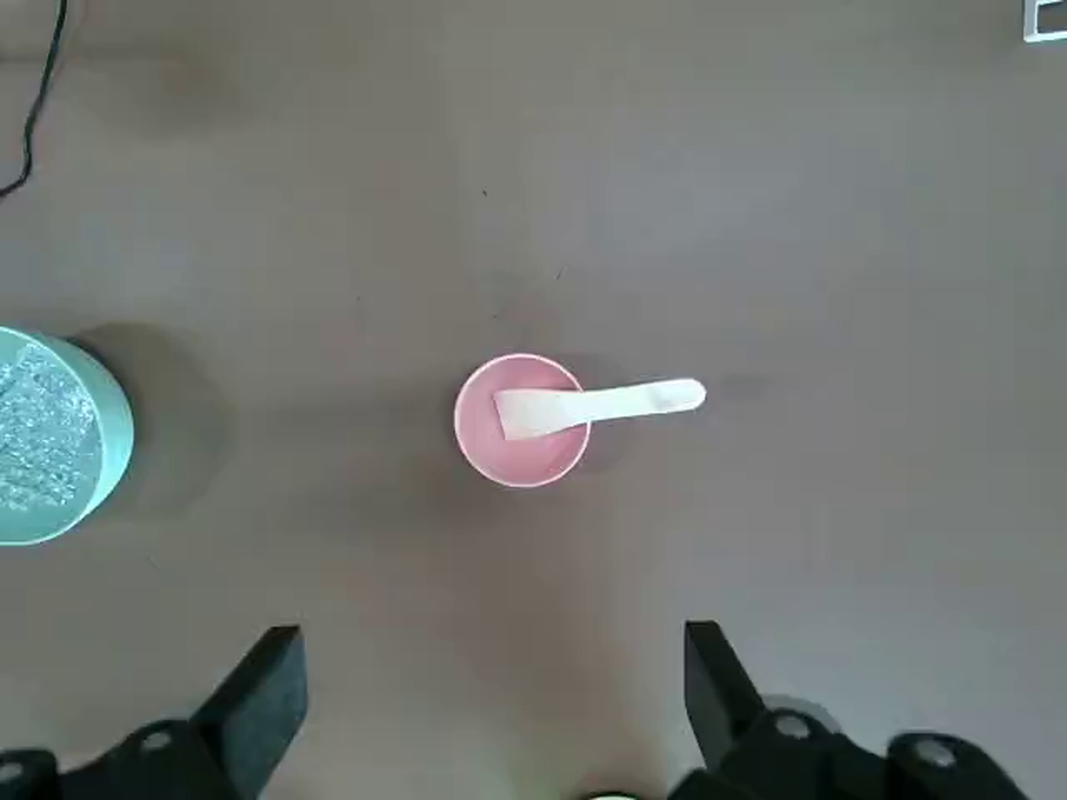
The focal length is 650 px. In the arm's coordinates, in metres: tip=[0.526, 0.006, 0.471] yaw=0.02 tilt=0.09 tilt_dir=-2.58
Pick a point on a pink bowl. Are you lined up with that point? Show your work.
Pink bowl: pixel (530, 462)
Where the gripper would land: (564, 386)
Error right in the picture ≈ -0.030 m
Error up in the picture ≈ -0.071 m
Picture right, in the arm's axes = (cos(yaw), sin(yaw)) = (cos(0.02), sin(0.02)) = (1.000, 0.020)
Picture up, in the arm's axes = (-sin(yaw), cos(yaw)) = (-0.020, 1.000)
Move = error right × picture right + error up × picture up = -0.030 × (1.000, 0.020) + (-0.071) × (-0.020, 1.000) = (-0.029, -0.072) m
New position = tip + move = (0.526, 0.006) + (-0.029, -0.072) = (0.497, -0.066) m
Length of the move = √((-0.029)² + (-0.072)²) = 0.078 m
Lined up (within 0.02 m)? 0.078 ≥ 0.02, so no
